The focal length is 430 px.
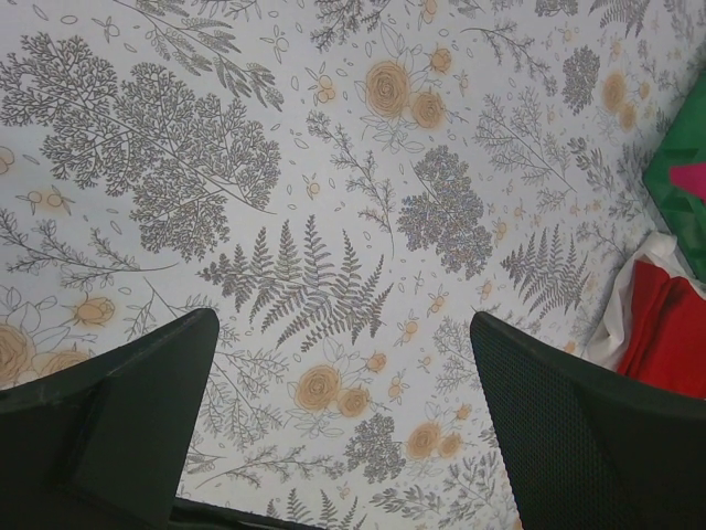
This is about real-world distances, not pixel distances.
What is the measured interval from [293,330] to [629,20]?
0.456 meters

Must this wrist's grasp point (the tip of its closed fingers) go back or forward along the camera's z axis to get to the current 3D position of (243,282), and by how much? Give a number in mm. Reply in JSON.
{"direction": "forward", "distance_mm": 148}

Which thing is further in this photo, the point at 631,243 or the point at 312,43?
the point at 631,243

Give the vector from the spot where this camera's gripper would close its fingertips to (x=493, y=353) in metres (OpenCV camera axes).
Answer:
(0.046, 0.007, -0.020)

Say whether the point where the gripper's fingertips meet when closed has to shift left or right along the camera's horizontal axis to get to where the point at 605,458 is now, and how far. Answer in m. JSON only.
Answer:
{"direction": "right", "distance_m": 0.046}

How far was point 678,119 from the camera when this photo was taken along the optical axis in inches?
19.85

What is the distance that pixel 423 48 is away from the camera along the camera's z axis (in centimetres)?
32.5

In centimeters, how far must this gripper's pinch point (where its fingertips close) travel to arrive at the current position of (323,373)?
21.1

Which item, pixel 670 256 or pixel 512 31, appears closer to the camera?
pixel 512 31

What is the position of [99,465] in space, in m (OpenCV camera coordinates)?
(-0.047, 0.038, 0.082)

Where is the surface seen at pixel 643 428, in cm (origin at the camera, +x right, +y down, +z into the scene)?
(4.4, 2.4, 6.3)

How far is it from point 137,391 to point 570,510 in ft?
0.308

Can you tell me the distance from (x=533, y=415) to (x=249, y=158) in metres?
0.234

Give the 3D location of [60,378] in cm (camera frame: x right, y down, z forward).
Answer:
(-5.8, 2.2, 8.7)

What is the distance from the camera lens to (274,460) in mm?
345

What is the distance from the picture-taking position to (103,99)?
9.23 inches

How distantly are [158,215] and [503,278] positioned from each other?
322 millimetres

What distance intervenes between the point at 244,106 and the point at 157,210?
0.084 m

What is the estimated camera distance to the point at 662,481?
0.060 meters

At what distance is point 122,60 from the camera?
0.235m

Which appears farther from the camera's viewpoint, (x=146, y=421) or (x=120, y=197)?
(x=120, y=197)

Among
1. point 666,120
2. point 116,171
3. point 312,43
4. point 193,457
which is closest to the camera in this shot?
point 116,171

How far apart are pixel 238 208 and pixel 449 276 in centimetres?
20.2

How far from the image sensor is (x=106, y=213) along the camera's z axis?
0.813ft

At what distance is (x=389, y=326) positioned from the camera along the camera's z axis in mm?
371

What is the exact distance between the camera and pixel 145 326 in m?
0.273

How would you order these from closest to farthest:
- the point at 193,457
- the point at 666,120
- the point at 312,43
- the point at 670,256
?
the point at 312,43, the point at 193,457, the point at 666,120, the point at 670,256
